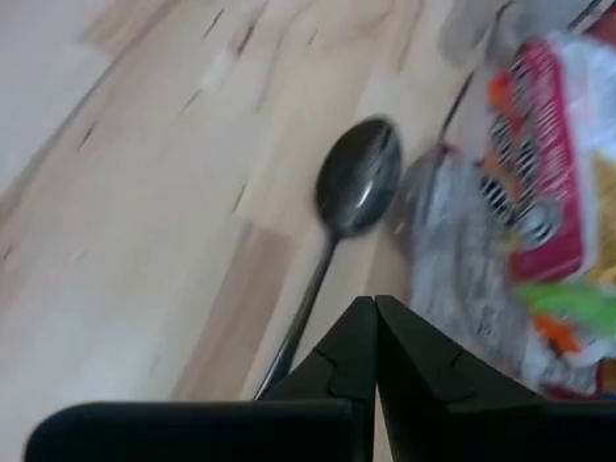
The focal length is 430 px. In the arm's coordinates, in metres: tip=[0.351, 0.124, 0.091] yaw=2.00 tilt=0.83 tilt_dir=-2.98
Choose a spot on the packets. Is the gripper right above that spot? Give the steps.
Packets: pixel (600, 198)
Going straight down, the gripper lands at: (299, 372)
Gap right in the picture ≈ 0.053 m
Gap up in the picture ≈ 0.029 m
Picture right, in the arm's axes = (cos(yaw), sin(yaw)) = (cos(2.00), sin(2.00)) = (-0.416, 0.909)
Picture up, in the arm's axes = (-sin(yaw), cos(yaw)) = (-0.909, -0.416)
Move = gap right * picture right + gap up * picture up = 0.053 * (-0.416, 0.909) + 0.029 * (-0.909, -0.416) = (-0.048, 0.036) m
Goal = tip + move = (0.351, 0.124) + (-0.048, 0.036) = (0.303, 0.160) m
Length of the move = sqrt((-0.048)^2 + 0.036^2) = 0.060 m
Lined up (within 0.02 m)? 0.060 >= 0.02, so no
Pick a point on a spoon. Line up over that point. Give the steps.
Spoon: pixel (357, 178)
Going straight down, the gripper lands at: (299, 372)
Gap right in the picture ≈ 0.023 m
Gap up in the picture ≈ 0.099 m
Picture right, in the arm's axes = (cos(yaw), sin(yaw)) = (cos(2.00), sin(2.00)) = (-0.416, 0.909)
Picture up, in the arm's axes = (-sin(yaw), cos(yaw)) = (-0.909, -0.416)
Move = gap right * picture right + gap up * picture up = 0.023 * (-0.416, 0.909) + 0.099 * (-0.909, -0.416) = (-0.100, -0.020) m
Goal = tip + move = (0.351, 0.124) + (-0.100, -0.020) = (0.251, 0.104) m
Length of the move = sqrt((-0.100)^2 + (-0.020)^2) = 0.102 m
Already lined up (within 0.02 m)? 0.102 >= 0.02, so no
